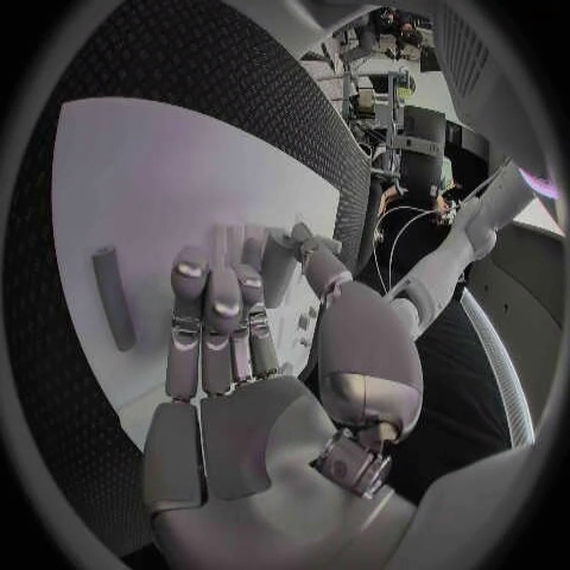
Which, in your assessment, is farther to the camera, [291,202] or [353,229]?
[353,229]

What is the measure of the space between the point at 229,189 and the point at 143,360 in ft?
0.417

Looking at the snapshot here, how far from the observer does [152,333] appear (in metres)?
0.092

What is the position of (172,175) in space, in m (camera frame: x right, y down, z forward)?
(-0.069, -0.055, 0.079)

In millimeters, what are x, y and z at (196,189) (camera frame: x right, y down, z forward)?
(-58, -53, 94)

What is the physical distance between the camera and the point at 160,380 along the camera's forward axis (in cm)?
10.3

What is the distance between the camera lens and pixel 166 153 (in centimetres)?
7.1

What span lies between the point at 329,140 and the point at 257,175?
0.180 meters

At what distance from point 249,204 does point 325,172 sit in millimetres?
173

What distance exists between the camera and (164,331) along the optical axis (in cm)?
10.0

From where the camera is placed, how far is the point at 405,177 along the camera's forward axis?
0.800m

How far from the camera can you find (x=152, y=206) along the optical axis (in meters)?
0.075

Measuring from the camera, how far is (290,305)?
0.244m

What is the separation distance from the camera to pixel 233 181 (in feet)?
0.377

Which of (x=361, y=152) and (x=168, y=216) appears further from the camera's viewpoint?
(x=361, y=152)

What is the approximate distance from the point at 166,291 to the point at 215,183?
0.237 feet

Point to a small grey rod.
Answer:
[113, 298]

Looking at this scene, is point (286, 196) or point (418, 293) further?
point (418, 293)
